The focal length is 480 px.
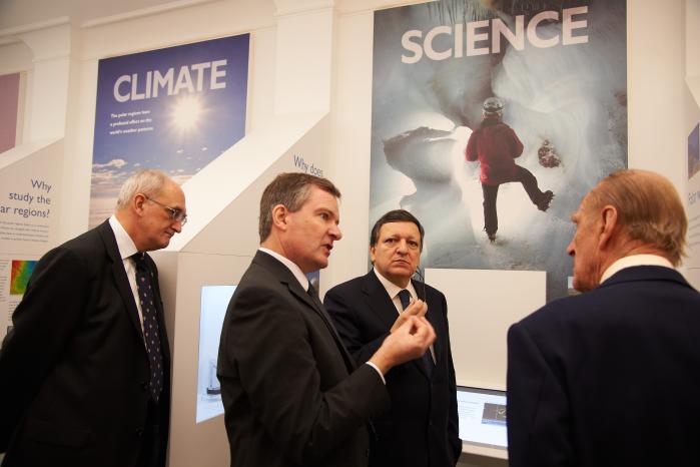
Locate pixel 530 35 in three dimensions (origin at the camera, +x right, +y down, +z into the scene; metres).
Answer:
(1.27, -1.39, 3.36)

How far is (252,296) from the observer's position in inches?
48.4

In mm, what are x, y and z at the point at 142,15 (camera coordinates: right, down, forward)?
(-2065, -2170, 4758)

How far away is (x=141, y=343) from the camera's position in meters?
1.74

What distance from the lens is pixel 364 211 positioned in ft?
12.2

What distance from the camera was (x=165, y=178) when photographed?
200 centimetres

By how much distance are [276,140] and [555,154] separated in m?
1.88

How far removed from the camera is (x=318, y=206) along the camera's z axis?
151 cm

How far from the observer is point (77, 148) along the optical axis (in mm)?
5051

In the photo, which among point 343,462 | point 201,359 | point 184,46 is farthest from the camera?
point 184,46

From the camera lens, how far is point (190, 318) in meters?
2.07

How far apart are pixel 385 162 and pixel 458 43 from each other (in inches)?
40.4

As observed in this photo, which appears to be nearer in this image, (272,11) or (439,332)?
(439,332)

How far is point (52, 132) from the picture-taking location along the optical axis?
4984 mm

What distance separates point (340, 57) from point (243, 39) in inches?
39.3

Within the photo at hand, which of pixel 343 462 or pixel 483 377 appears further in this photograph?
pixel 483 377

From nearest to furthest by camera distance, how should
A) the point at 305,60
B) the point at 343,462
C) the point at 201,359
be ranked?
the point at 343,462 → the point at 201,359 → the point at 305,60

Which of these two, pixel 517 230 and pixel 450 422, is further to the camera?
pixel 517 230

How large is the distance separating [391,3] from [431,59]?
59 centimetres

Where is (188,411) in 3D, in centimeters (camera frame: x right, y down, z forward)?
(-68, 75, 201)

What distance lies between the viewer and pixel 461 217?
343 centimetres

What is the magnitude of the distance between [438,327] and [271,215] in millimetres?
1006

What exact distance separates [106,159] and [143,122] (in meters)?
0.59
